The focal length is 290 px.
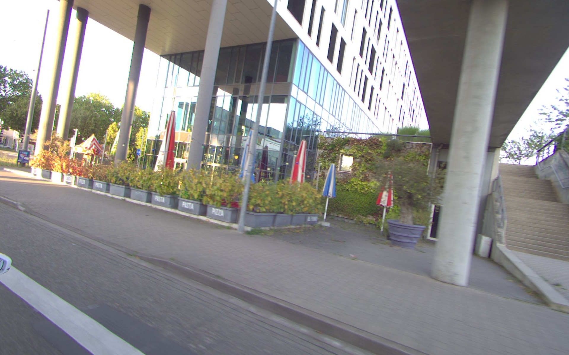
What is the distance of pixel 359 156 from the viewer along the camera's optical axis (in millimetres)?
20705

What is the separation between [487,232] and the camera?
14876mm

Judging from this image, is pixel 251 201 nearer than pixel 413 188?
Yes

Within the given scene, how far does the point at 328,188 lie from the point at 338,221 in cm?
368

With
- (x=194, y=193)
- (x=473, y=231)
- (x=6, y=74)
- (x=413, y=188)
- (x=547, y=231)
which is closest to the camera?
(x=473, y=231)

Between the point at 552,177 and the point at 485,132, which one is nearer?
the point at 485,132

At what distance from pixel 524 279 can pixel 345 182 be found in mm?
14496

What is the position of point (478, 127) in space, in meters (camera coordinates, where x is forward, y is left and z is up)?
(5.54, -3.65, 1.06)

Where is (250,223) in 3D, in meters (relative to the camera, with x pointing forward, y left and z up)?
(8.23, 1.00, -1.04)

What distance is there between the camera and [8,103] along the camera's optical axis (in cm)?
5896

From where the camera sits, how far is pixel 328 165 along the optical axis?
21678 mm

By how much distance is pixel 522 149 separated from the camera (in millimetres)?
36820

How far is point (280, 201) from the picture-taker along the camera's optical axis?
29.7 ft

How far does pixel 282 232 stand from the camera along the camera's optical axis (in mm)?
9002

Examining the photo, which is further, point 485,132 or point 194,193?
point 194,193

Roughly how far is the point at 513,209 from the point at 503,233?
9.48 feet

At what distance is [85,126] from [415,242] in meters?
72.2

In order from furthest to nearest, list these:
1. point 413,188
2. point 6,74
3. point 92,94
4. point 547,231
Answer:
point 92,94, point 6,74, point 547,231, point 413,188

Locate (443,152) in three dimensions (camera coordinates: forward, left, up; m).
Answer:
(18.38, -9.89, 1.98)

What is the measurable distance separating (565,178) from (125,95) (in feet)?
81.4

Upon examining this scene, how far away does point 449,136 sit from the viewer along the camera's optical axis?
646 inches

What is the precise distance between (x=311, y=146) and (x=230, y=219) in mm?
15350

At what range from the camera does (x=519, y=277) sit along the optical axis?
737cm
